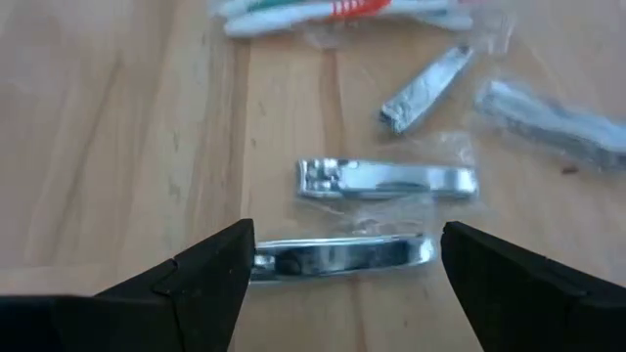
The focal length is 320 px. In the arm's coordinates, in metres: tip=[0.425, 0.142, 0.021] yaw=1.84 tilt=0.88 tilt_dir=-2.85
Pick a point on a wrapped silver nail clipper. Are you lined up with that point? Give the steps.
Wrapped silver nail clipper: at (336, 256)
Where the gripper would land, going straight down: (344, 237)
Offset right in the picture ≈ -0.003 m
Offset up in the picture ≈ -0.007 m
Picture right, in the arm's axes = (cos(yaw), sin(yaw)) = (cos(1.84), sin(1.84)) = (-0.266, 0.964)
Picture up, in the arm's axes = (-sin(yaw), cos(yaw)) = (-0.964, -0.266)
Move = offset right × picture right + offset up × picture up = -0.003 × (-0.266, 0.964) + (-0.007) × (-0.964, -0.266) = (0.008, -0.001) m
Goal = tip + move = (0.425, 0.142) + (0.008, -0.001) = (0.433, 0.141) m
Length of the move = √(0.008² + (-0.001)²) = 0.008 m
Lined up (within 0.02 m)? 0.008 < 0.02, so yes
